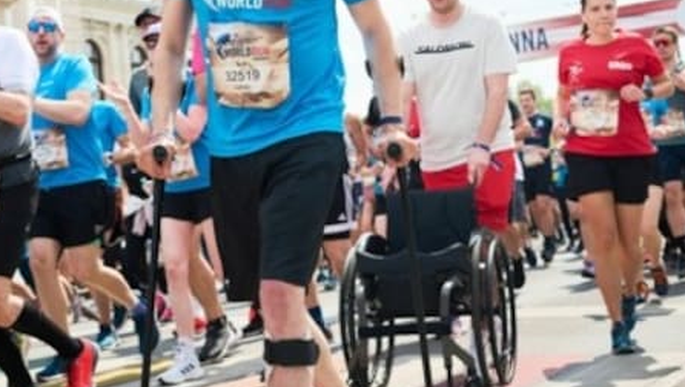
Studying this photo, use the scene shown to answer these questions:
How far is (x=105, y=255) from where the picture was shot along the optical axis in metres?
13.1

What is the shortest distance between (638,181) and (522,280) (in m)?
0.95

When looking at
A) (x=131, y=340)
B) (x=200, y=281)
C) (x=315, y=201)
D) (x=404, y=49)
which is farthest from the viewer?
(x=131, y=340)

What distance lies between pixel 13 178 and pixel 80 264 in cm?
233

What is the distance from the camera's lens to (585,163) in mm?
6585

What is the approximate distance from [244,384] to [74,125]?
6.15 feet

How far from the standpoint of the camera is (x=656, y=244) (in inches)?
369

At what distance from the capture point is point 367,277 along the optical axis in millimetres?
5131

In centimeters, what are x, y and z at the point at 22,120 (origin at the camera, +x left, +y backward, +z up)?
(152, -547, 35)

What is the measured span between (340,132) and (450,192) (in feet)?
6.33

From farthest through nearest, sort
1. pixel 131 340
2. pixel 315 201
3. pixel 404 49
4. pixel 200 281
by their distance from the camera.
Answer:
pixel 131 340
pixel 200 281
pixel 404 49
pixel 315 201

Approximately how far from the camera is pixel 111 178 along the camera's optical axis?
10307 millimetres

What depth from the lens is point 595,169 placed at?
655cm

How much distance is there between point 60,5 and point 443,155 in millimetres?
38774

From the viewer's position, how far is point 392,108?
389 cm

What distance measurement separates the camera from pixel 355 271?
512 centimetres

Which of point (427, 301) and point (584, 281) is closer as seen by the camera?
point (427, 301)

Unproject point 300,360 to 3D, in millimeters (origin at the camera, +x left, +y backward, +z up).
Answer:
(125, -3442, -495)

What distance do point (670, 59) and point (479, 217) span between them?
15.6ft

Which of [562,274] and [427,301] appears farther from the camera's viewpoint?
[562,274]

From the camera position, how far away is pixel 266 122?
11.7ft

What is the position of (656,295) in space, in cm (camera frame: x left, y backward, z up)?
(-253, -920, -82)

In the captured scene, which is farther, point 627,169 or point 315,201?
point 627,169
